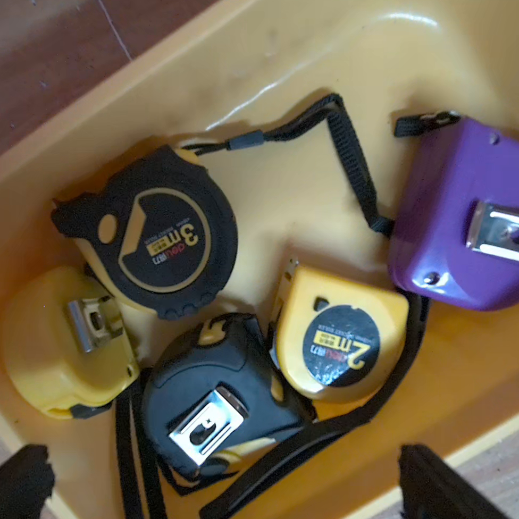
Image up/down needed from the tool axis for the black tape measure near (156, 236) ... Up
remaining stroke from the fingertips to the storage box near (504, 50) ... 11.2 cm
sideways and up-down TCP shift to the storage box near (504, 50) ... Right: 12.3 cm, up: 9.4 cm
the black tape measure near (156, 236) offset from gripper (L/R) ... Left: 2.4 cm
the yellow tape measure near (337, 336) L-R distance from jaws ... Right: 5.4 cm
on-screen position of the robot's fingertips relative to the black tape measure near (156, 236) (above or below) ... Below
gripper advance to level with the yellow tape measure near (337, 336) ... 6.6 cm
